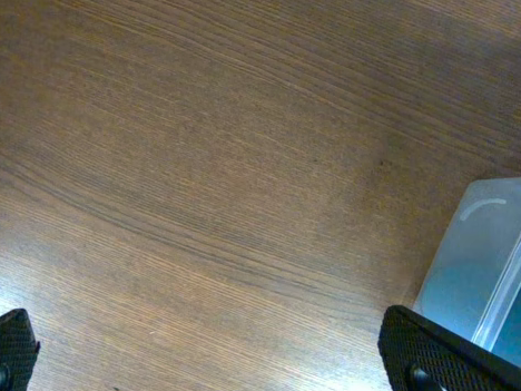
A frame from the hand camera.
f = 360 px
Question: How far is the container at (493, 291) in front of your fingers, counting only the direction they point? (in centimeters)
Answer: 9.4 centimeters.

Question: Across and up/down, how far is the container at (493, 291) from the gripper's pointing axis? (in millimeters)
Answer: 167 millimeters to the right, 69 millimeters down.

